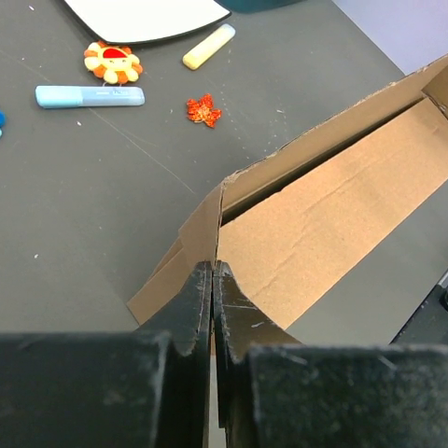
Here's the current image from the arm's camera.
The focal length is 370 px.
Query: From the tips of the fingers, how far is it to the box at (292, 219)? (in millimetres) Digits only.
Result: 68
